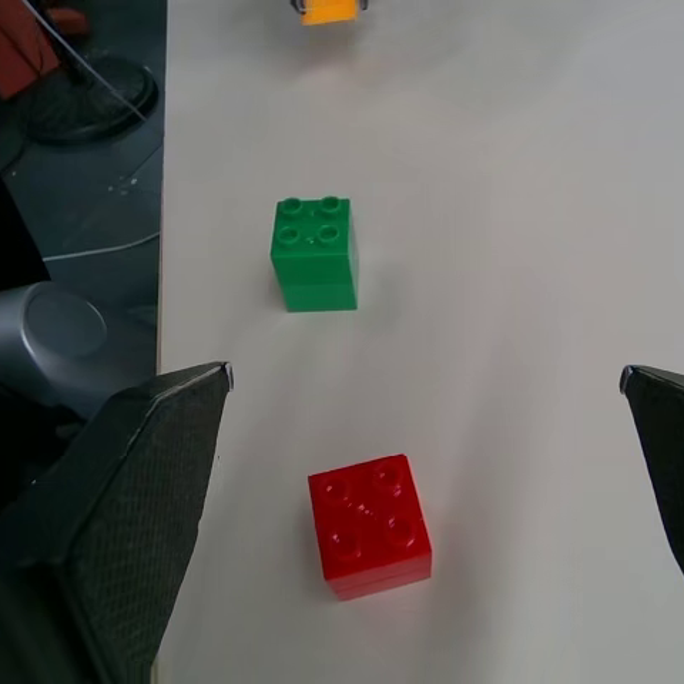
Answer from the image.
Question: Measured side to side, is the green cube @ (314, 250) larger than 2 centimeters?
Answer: Yep.

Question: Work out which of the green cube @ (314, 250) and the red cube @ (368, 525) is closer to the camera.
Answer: red cube

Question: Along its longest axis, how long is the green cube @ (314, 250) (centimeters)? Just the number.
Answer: 4.6

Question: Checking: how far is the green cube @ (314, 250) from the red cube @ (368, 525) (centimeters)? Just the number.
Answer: 10.5

